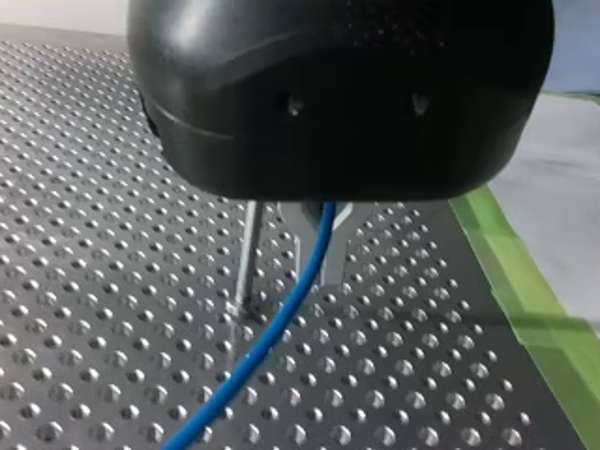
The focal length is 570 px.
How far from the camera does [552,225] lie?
17.47 inches

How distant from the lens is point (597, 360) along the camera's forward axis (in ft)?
1.035

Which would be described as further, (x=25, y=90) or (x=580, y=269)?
(x=25, y=90)

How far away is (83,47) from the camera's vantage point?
0.608 m

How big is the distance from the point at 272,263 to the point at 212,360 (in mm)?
89

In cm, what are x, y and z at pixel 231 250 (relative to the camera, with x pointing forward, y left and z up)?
(34.5, 4.2, -1.5)

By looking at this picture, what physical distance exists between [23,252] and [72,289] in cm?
4.4

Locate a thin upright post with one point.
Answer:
[250,248]

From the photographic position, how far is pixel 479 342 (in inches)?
12.26

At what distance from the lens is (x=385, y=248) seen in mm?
375

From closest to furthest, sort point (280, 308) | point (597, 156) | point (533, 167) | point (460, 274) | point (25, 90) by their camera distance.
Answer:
point (280, 308)
point (460, 274)
point (25, 90)
point (533, 167)
point (597, 156)

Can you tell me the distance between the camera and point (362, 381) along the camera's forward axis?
27.4 centimetres

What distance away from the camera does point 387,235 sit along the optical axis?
391 mm

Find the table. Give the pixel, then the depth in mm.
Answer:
[14,233], 326 mm

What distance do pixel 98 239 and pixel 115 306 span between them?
0.061 metres

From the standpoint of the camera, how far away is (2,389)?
238 millimetres

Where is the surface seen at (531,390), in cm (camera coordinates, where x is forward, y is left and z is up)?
(28.8, -11.5, -8.3)

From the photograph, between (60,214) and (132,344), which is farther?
(60,214)

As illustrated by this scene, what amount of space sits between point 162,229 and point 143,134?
0.445 ft
